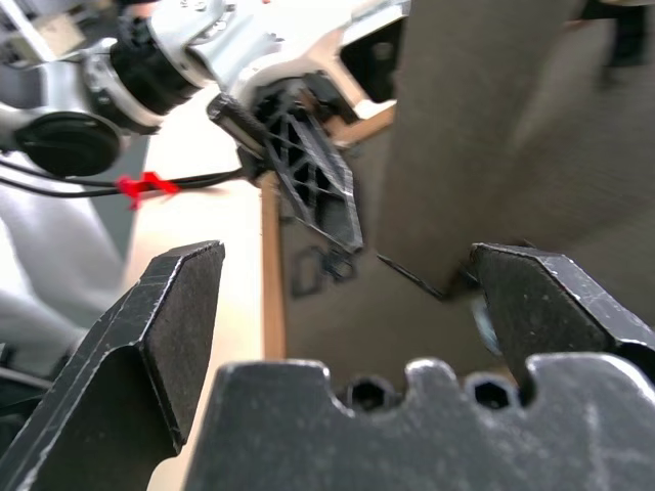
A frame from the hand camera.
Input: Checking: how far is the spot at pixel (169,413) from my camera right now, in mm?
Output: 66
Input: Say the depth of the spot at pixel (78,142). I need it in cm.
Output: 26.7
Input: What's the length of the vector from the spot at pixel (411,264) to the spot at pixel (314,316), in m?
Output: 0.042
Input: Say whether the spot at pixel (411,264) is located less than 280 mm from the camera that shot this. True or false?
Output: True.
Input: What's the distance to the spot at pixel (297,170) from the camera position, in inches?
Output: 6.7
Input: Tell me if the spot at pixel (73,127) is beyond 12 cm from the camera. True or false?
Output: True.
